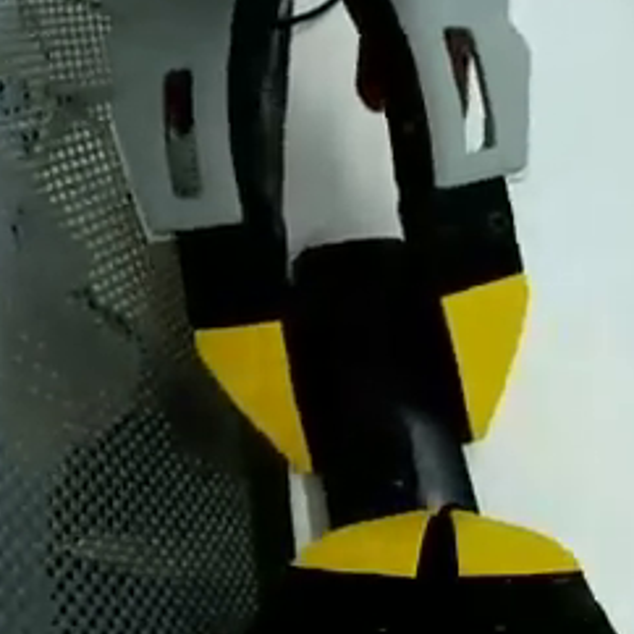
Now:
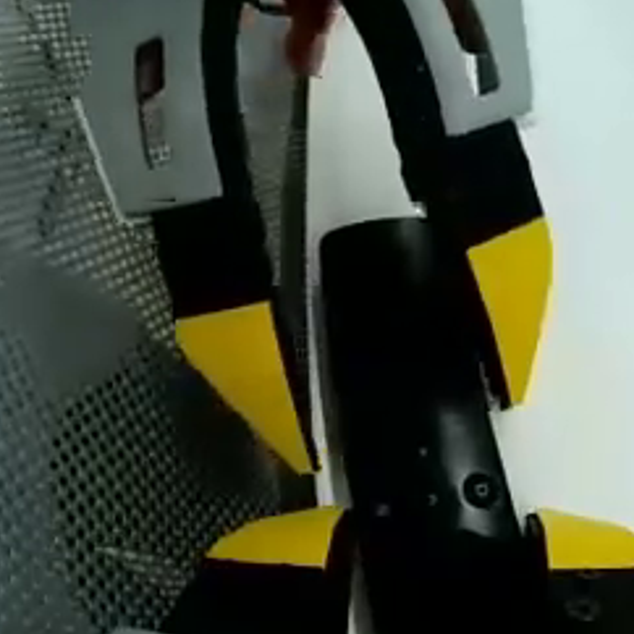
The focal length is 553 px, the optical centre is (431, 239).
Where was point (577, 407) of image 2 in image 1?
[541, 428]
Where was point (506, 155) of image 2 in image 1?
[494, 208]
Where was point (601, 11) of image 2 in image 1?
[590, 21]
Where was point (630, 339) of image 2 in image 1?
[594, 365]
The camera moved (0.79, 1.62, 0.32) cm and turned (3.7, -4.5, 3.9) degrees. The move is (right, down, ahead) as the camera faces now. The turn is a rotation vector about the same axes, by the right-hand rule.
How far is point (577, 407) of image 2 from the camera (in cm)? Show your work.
In image 1: (541, 428)
Lens distortion: too large to triangulate
Depth by eye ≈ 14.2 cm
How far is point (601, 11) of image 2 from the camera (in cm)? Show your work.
In image 1: (590, 21)
Lens distortion: too large to triangulate
Depth by eye ≈ 26.0 cm
